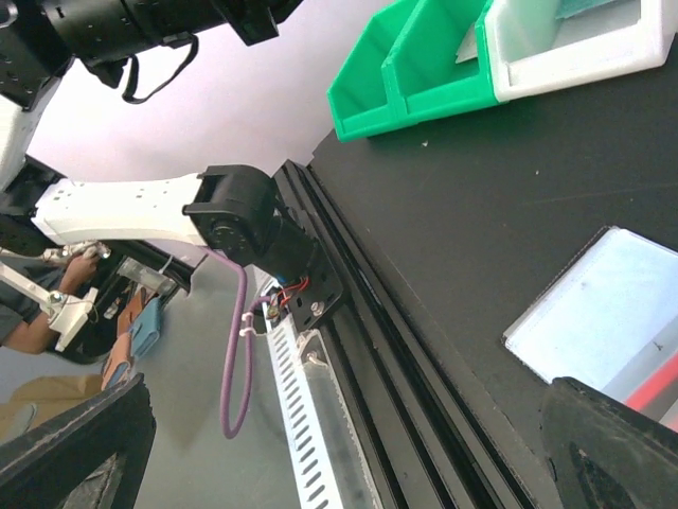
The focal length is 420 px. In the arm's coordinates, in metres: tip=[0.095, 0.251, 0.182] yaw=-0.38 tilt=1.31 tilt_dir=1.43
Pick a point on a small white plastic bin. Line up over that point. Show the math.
Small white plastic bin: pixel (634, 39)
Spot straight below the gripper: below the image
Error right in the image ≈ 0.137 m
Error up in the image ≈ 0.250 m
Image right, in the arm's axes = (cos(yaw), sin(yaw)) = (cos(-0.38), sin(-0.38)) = (0.929, -0.371)
Image up, in the arm's axes = (-sin(yaw), cos(yaw)) = (0.371, 0.929)
Move = error right × image right + error up × image up = 0.137 × (0.929, -0.371) + 0.250 × (0.371, 0.929) = (0.220, 0.181) m
Goal = tip + move = (0.095, 0.251) + (0.220, 0.181) = (0.315, 0.432) m
Length of the move = √(0.220² + 0.181²) = 0.285 m
Lined up before moving (within 0.02 m)? 0.285 ≥ 0.02, so no
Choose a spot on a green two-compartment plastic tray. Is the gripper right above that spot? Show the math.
Green two-compartment plastic tray: pixel (400, 79)
Spot straight below the gripper: below the image
Error right in the image ≈ -0.018 m
Error up in the image ≈ 0.398 m
Image right, in the arm's axes = (cos(yaw), sin(yaw)) = (cos(-0.38), sin(-0.38)) = (0.929, -0.371)
Image up, in the arm's axes = (-sin(yaw), cos(yaw)) = (0.371, 0.929)
Move = error right × image right + error up × image up = -0.018 × (0.929, -0.371) + 0.398 × (0.371, 0.929) = (0.131, 0.376) m
Goal = tip + move = (0.095, 0.251) + (0.131, 0.376) = (0.226, 0.627) m
Length of the move = √(0.131² + 0.376²) = 0.398 m
Lined up (within 0.02 m)? 0.398 ≥ 0.02, so no
